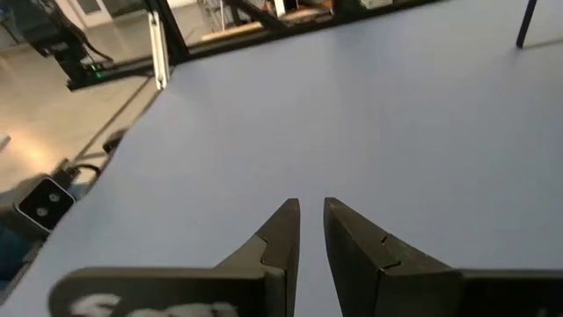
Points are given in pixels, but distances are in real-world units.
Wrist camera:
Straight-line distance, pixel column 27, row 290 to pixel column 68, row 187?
~9.9 centimeters.
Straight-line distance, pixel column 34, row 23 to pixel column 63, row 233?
~47.2 centimeters.
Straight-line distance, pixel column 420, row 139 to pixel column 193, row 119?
~29.9 centimeters.
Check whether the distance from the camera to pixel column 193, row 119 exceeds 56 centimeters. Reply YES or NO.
NO.
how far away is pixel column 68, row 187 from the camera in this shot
~29.8 centimeters.
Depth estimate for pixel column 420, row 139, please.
~27.1 centimeters.
